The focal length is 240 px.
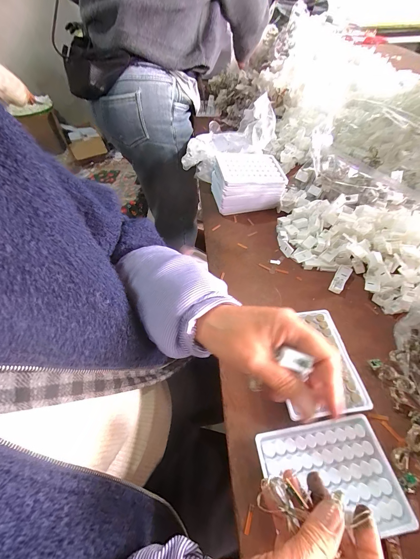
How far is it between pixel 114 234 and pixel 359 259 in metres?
0.385

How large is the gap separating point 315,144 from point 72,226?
0.435 meters

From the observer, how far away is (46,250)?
189 mm

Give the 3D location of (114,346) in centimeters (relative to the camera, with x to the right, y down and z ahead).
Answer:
(-9.6, 6.7, 23.9)

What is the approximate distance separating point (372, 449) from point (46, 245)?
378mm

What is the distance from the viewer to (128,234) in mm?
321

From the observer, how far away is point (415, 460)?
255mm

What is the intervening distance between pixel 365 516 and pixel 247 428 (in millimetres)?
120

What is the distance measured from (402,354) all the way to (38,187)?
1.479ft

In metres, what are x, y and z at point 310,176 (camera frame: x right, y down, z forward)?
(0.215, -0.220, 0.511)

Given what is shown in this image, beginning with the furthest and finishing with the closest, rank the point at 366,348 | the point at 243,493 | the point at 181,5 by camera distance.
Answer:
the point at 181,5, the point at 366,348, the point at 243,493

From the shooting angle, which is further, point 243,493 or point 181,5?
point 181,5

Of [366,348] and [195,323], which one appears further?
[366,348]

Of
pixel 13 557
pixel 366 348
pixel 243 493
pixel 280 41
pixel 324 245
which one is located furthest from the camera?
pixel 280 41

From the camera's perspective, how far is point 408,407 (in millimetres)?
281

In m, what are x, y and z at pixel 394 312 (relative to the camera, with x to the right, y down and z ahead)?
(0.282, 0.050, 0.365)

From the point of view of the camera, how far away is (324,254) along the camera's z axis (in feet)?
1.393

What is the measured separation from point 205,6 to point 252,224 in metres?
0.659

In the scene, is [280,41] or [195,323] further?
[280,41]

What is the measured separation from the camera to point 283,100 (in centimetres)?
77.7

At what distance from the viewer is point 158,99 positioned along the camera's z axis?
0.651 metres

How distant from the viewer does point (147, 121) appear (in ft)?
2.218

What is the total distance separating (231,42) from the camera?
90.5 centimetres
